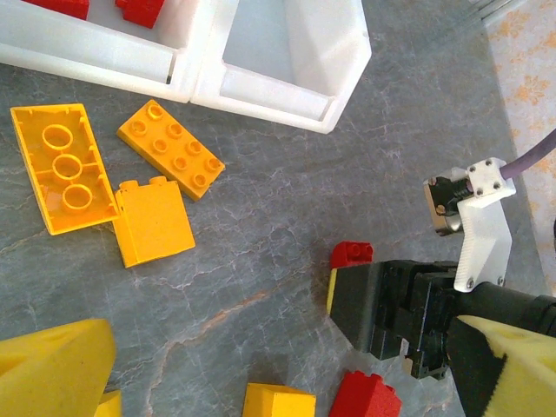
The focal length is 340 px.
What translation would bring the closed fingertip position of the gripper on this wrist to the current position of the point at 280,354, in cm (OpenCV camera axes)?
(0.3, 6.6, 14.4)

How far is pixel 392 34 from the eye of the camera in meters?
0.437

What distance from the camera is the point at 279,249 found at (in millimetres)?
258

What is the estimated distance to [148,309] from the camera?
196 millimetres

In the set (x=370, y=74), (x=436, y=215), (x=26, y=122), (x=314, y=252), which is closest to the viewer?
(x=26, y=122)

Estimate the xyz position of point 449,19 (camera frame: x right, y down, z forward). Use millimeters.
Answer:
(293, -316, 563)

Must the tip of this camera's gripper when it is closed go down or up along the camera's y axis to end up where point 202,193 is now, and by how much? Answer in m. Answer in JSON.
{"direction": "up", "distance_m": 0.045}

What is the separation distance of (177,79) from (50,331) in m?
0.155

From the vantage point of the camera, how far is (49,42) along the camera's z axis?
0.162 m

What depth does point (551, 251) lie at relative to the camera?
1.883 feet

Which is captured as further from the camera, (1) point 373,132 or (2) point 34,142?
(1) point 373,132

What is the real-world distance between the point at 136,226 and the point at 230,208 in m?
0.080

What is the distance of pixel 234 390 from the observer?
213mm

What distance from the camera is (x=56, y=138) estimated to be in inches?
6.80

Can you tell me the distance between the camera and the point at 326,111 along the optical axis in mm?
263

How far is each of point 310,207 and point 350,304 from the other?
0.296 ft

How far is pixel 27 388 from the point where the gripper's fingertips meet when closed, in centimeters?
5.6

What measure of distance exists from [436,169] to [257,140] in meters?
0.261

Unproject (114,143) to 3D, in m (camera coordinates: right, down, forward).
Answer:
(-0.097, -0.040, 0.206)

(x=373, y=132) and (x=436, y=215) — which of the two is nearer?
(x=436, y=215)

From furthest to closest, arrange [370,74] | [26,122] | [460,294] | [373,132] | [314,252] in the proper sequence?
[370,74] > [373,132] > [314,252] > [460,294] > [26,122]

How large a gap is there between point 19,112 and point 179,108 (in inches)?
3.79

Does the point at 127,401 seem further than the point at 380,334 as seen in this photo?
No

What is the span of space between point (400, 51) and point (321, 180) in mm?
257

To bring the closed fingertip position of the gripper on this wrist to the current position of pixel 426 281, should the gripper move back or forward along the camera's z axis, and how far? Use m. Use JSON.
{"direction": "forward", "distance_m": 0.093}

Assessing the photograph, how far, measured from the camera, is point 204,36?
0.189 metres

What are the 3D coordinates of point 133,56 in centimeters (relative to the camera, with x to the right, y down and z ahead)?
(-7.5, -8.2, 18.2)
